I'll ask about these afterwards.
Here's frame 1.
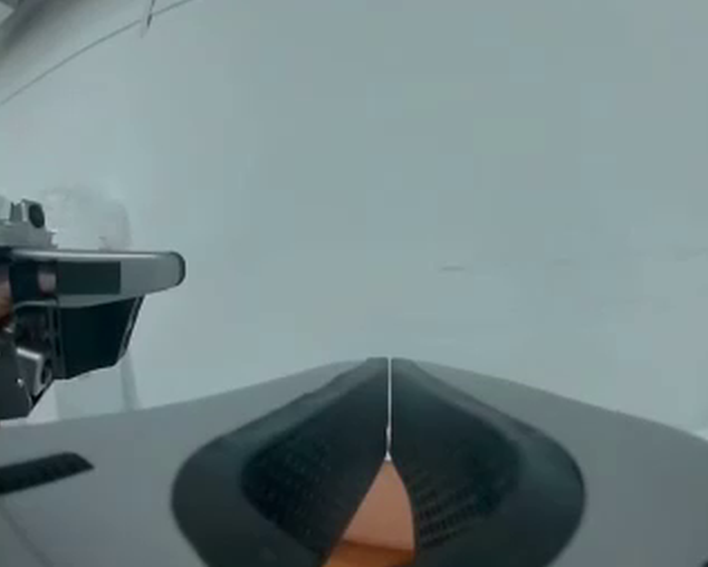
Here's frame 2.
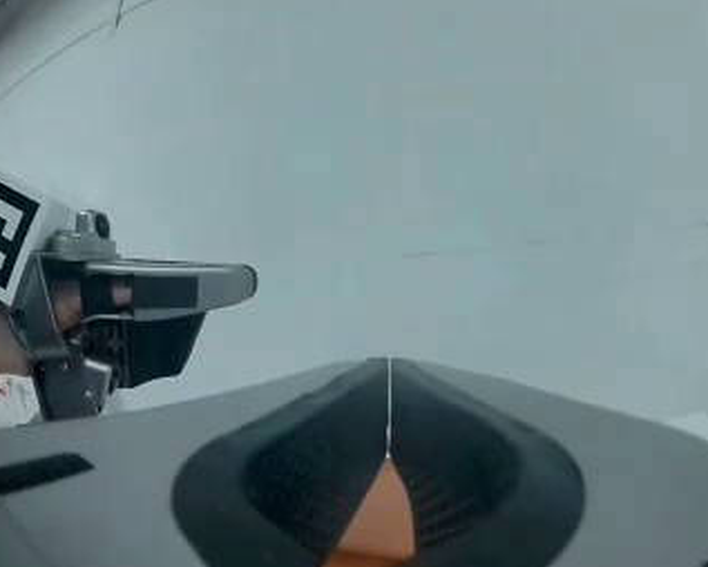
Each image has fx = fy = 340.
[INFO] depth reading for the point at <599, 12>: 539 millimetres
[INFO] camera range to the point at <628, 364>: 654 millimetres
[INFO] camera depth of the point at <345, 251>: 827 millimetres
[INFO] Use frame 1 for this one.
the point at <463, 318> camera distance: 794 millimetres
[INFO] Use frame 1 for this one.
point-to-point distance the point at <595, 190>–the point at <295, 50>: 952 millimetres
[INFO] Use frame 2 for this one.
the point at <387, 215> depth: 783 millimetres
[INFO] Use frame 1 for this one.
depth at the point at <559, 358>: 729 millimetres
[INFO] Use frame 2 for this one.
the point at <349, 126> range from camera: 785 millimetres
